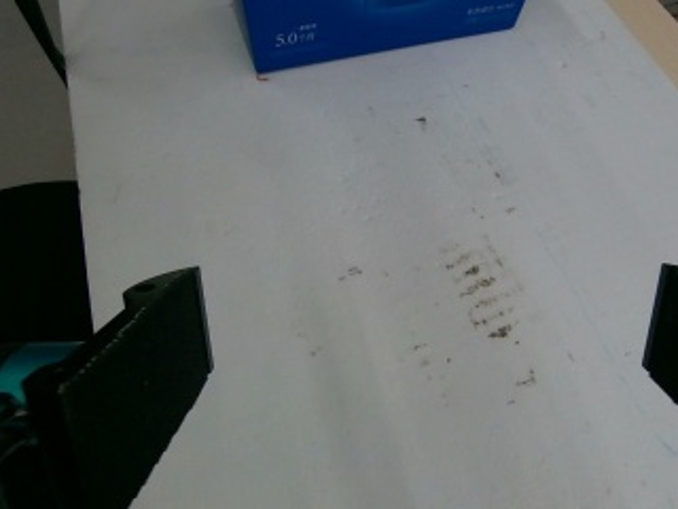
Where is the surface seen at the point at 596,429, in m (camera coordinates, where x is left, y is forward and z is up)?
(-0.154, 0.263, -0.105)

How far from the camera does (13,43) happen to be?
1290 millimetres

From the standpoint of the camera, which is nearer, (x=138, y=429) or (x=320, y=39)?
(x=138, y=429)

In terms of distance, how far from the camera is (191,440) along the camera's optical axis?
0.855 feet

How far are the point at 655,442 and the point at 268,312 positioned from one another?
0.248 metres

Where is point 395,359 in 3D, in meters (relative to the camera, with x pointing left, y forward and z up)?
(-0.035, 0.281, -0.064)

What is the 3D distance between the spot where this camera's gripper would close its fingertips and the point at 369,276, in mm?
194

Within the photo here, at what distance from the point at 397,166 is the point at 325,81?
0.100 meters

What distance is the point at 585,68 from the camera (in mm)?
395

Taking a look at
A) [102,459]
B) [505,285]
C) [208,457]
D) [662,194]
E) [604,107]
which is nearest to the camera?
[102,459]

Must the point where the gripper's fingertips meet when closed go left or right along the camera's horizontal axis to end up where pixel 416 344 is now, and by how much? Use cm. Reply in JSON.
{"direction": "right", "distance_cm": 3.1}

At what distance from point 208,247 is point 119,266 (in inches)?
2.20

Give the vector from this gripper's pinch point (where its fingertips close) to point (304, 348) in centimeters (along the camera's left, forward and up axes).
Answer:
(3.9, 17.3, -5.1)

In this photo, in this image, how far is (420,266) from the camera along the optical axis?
0.309 metres

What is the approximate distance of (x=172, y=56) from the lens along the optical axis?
0.390m

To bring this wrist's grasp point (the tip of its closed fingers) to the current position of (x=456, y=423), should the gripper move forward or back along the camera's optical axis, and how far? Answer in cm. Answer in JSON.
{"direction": "forward", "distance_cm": 15.3}

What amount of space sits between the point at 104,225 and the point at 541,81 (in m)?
0.363

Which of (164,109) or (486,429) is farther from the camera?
(164,109)

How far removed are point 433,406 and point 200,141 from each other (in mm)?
250

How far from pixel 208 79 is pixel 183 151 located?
7.3 centimetres

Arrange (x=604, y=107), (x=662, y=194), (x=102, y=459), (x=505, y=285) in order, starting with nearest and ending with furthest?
1. (x=102, y=459)
2. (x=505, y=285)
3. (x=662, y=194)
4. (x=604, y=107)

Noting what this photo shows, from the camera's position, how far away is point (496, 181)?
1.113 ft

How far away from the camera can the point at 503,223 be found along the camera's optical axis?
1.062 feet

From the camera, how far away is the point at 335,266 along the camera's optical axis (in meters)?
0.308

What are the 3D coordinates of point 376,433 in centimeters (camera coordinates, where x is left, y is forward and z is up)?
(-2.2, 26.3, -10.3)

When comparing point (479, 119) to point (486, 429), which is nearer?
point (486, 429)

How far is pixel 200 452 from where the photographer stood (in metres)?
0.258
